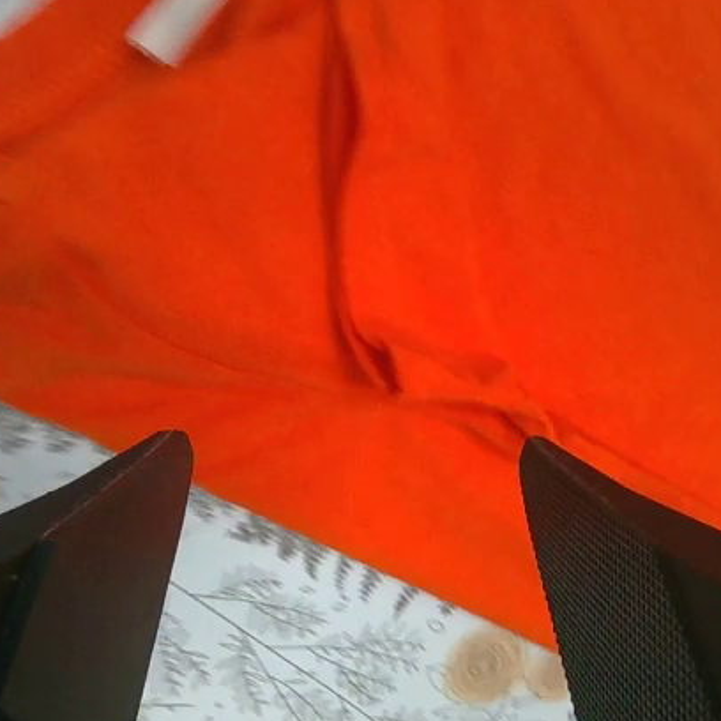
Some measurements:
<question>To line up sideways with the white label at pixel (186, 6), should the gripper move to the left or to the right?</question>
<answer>left</answer>
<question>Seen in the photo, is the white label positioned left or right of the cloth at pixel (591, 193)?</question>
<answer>left</answer>
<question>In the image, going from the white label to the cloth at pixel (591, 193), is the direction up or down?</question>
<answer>down</answer>
